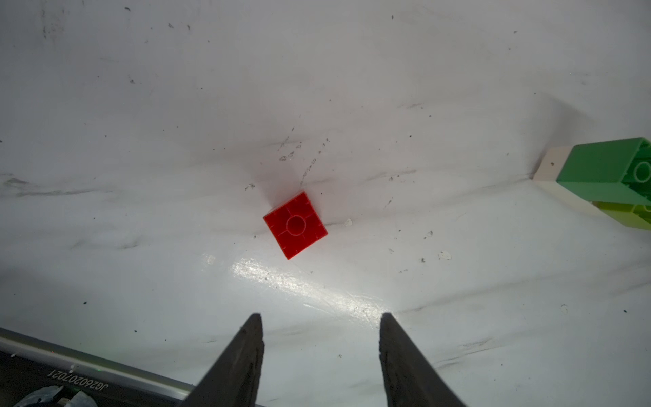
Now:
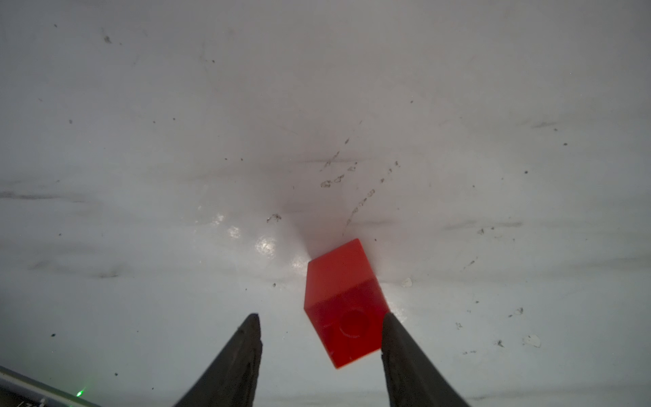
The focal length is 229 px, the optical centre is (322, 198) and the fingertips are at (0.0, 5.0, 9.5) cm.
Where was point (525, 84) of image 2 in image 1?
[396, 82]
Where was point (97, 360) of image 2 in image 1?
[121, 319]
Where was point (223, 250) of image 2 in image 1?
[215, 215]
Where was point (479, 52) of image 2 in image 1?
[364, 65]
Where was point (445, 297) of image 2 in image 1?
[377, 230]
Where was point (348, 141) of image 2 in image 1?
[293, 128]
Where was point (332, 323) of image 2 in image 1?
[283, 231]
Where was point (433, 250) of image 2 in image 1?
[362, 196]
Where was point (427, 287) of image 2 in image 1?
[363, 224]
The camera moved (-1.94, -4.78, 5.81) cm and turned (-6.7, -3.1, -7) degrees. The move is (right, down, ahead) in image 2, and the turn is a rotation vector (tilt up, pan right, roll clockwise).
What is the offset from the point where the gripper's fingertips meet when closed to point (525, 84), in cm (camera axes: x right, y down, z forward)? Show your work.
Match in image 1: (396, 82)
Lens distortion: small
Without the rotation = (396, 82) rotated by (6.7, 3.1, 7) degrees = (432, 55)
Disparity in x = 432 − 525 = -93 px
Pixels from centre = 432 − 322 = 110 px
Depth = (focal length × move right − pixels from centre × move ahead) ÷ disparity = (229 × (-1.94) − 110 × 5.81) ÷ (-93) = (-444.26 − 639.1) ÷ (-93) = -1083.36 ÷ (-93) = 11.6 cm
Right of the camera ≈ 10.3 cm
Down from the camera ≈ -5.5 cm
Offset = (right, down, depth) − fingertips = (10.3, -5.5, 11.6) − (0.0, 5.0, 9.5) = (10.3, -10.5, 2.1) cm
Between the fingers? no
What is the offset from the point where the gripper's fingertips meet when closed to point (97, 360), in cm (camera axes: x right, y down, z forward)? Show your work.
Match in image 1: (121, 319)
Lens distortion: small
Without the rotation = (121, 319) rotated by (6.7, 3.1, 7) degrees = (140, 260)
Disparity in y = 260 − 360 = -100 px
Pixels from centre = 260 − 198 = 62 px
Depth = (focal length × move down − pixels from centre × move ahead) ÷ disparity = (229 × (-4.78) − 62 × 5.81) ÷ (-100) = (-1094.62 − 360.22) ÷ (-100) = -1454.84 ÷ (-100) = 14.5 cm
Right of the camera ≈ -14.3 cm
Down from the camera ≈ 9.6 cm
Offset = (right, down, depth) − fingertips = (-14.3, 9.6, 14.5) − (0.0, 5.0, 9.5) = (-14.3, 4.6, 5.0) cm
Between the fingers? no
